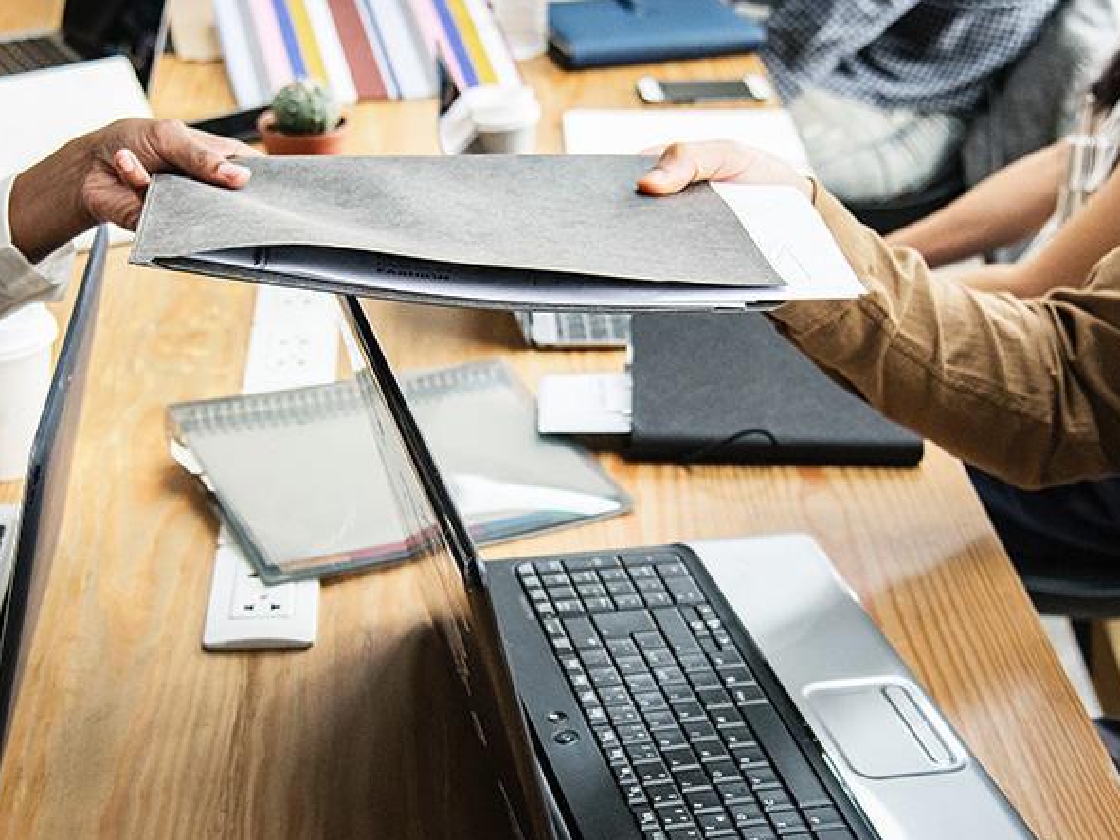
Given the black laptop keyboard at x=700, y=744 and the spiral notebook at x=343, y=478, the farther one from the lens is the spiral notebook.
The segment joining the electrical socket plate at x=275, y=366 and the silver laptop lid at x=44, y=514 has a length of 32.8 centimetres.
The black laptop keyboard at x=700, y=744 and the spiral notebook at x=343, y=478 are 25.5 centimetres apart.
Between the electrical socket plate at x=275, y=366 and the silver laptop lid at x=44, y=514, the one closer to the camera is the silver laptop lid.
The spot at x=620, y=596 appears at a camera distance of 87.3 centimetres.
The estimated depth of the spot at x=910, y=645 from the camera is 88.1 centimetres.
